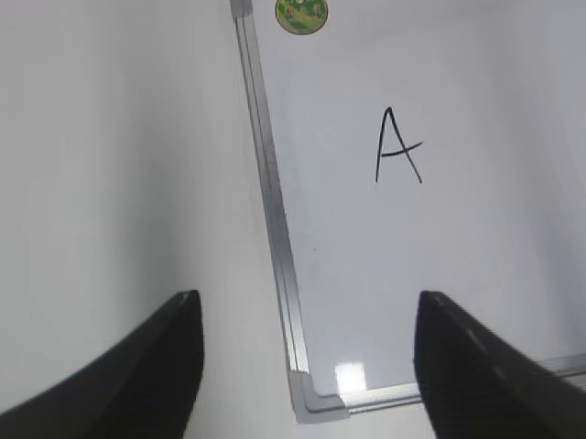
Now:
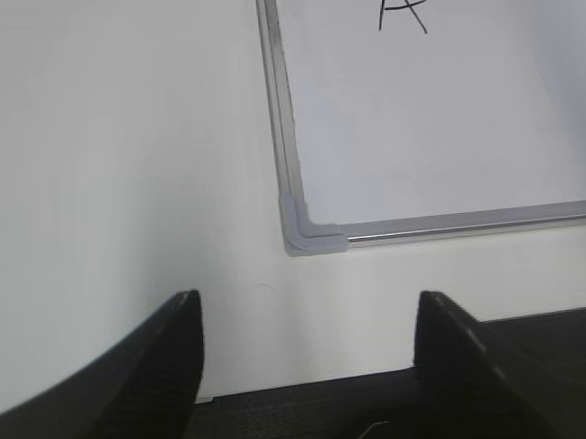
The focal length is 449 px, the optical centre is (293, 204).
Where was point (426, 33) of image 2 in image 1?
[420, 182]
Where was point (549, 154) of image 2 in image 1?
[527, 315]
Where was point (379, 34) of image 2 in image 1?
[376, 186]
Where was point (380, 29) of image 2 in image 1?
[377, 180]
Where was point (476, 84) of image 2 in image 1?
[465, 240]
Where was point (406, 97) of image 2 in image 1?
[401, 257]
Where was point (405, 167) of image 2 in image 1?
[398, 333]
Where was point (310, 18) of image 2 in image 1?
[310, 168]
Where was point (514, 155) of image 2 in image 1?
[495, 318]
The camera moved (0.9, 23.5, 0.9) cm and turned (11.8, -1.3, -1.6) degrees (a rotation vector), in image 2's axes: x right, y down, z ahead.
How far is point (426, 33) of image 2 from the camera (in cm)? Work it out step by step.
Match in image 1: (420, 182)
Lens distortion: small
With the camera's turn undone = (420, 182) rotated by (-11.8, 1.3, 1.6) degrees = (432, 279)
Parallax in y = 279 - 33 = 246 px
Pixels from centre = 279 - 204 = 75 px
Depth = (focal length × move down - pixels from centre × move ahead) / parallax = (449 × 23.5 - 75 × 0.9) / 246 = (10551.5 - 67.5) / 246 = 10484 / 246 = 42.6 cm
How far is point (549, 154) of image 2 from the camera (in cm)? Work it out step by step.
Match in image 1: (527, 315)
Lens distortion: small
With the camera's turn undone = (527, 315) rotated by (-11.8, 1.3, 1.6) degrees = (555, 430)
Parallax in y = 430 - 154 = 276 px
Pixels from centre = 430 - 204 = 226 px
Depth = (focal length × move down - pixels from centre × move ahead) / parallax = (449 × 23.5 - 226 × 0.9) / 276 = (10551.5 - 203.4) / 276 = 10348.1 / 276 = 37.5 cm
